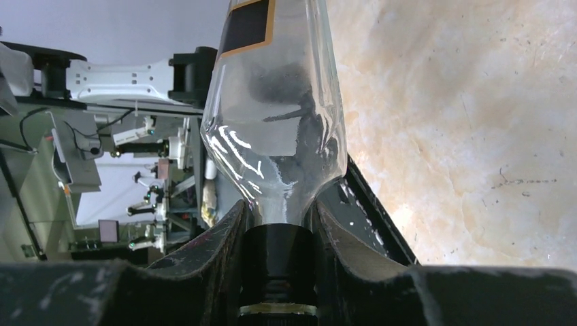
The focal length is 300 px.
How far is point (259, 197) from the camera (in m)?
0.122
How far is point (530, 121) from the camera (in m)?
0.161
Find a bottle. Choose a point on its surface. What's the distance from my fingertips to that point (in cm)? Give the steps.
Where the fingertips would meet: pixel (280, 205), depth ≈ 14.9 cm
Bottle: pixel (273, 125), depth ≈ 12.5 cm
Forward = object depth - fingertip depth = 12.5 - 14.9 = -2.4 cm
Right of the fingertips ≈ -0.3 cm
Down from the fingertips ≈ -3.7 cm
Distance = √(forward² + right² + down²) = √((-2.4)² + (-0.3)² + (-3.7)²) = 4.4 cm
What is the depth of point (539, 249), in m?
0.156
